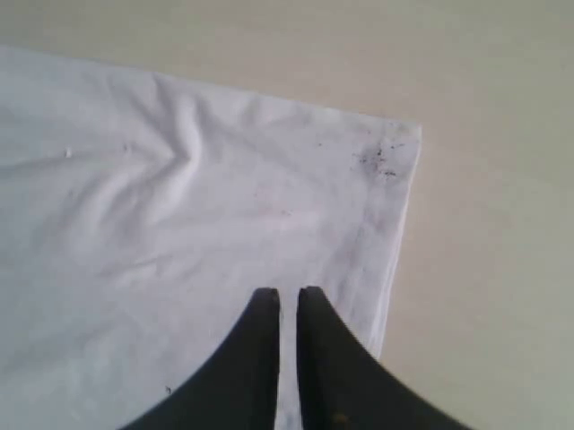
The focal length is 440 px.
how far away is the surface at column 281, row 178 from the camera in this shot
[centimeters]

25.4cm.

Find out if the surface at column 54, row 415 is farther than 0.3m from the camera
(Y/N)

N.

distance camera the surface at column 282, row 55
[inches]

10.5in.

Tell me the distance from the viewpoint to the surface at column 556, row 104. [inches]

10.2in.

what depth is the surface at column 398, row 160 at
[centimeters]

25.4cm.

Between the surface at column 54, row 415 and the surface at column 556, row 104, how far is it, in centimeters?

32.6cm.

